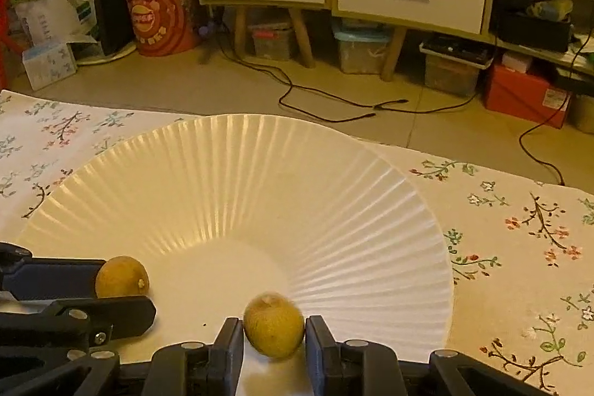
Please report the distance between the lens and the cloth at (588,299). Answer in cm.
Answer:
I'd say 17.9cm.
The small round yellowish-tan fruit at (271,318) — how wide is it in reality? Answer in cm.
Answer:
The small round yellowish-tan fruit at (271,318): about 2.4cm.
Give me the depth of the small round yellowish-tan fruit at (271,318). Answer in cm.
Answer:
The small round yellowish-tan fruit at (271,318) sits about 14.0cm away.
